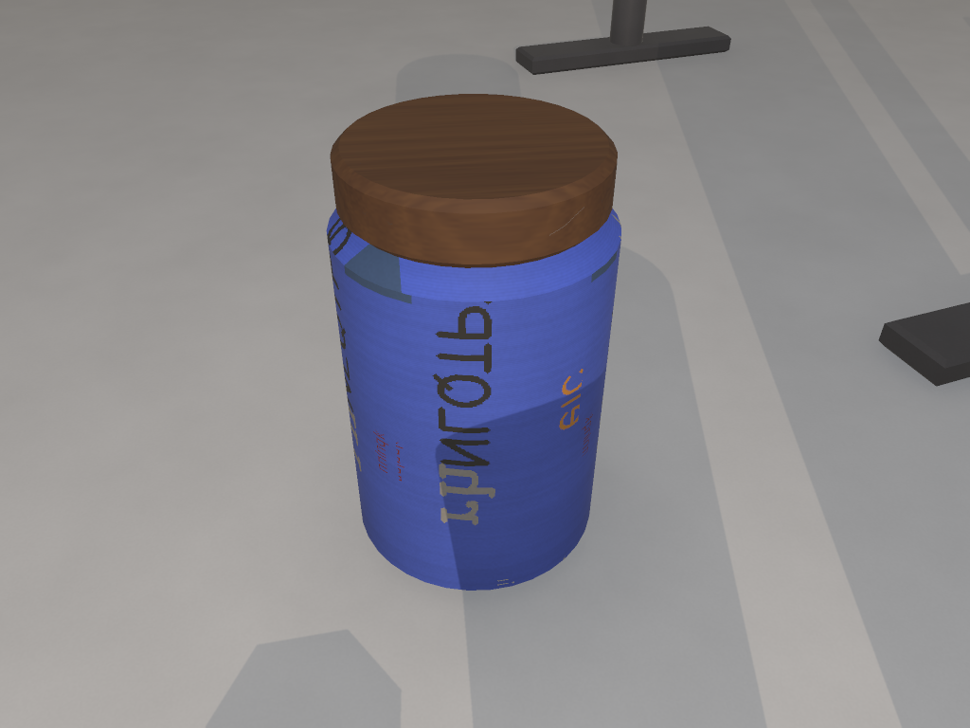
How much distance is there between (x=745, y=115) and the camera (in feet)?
1.692

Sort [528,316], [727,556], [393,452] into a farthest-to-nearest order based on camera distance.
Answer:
[727,556] > [393,452] > [528,316]

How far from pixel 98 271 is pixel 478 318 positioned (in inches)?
10.18

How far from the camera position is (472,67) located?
58.8 cm

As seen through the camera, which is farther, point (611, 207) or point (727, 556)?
point (727, 556)

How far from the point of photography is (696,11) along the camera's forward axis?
711 mm

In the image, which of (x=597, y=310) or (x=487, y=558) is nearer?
(x=597, y=310)

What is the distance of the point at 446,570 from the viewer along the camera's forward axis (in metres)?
0.216

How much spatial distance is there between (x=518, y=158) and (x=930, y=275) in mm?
267

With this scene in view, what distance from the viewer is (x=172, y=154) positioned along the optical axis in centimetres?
46.4

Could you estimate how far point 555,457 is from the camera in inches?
7.85

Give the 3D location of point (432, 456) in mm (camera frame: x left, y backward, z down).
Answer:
(12, -193, 21)

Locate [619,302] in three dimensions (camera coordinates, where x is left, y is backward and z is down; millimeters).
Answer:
(-56, -344, -25)

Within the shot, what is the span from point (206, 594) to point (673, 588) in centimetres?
12.8

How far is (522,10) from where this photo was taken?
711mm

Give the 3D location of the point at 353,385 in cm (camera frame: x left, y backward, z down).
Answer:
(3.2, -19.9, 0.5)

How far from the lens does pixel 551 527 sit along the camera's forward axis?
0.215 m

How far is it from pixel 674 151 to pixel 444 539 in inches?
13.03

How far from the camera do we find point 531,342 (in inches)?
6.86

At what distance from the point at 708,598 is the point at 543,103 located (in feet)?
0.450

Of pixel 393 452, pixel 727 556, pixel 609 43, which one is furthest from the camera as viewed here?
pixel 609 43

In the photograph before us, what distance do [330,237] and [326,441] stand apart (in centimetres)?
10.7
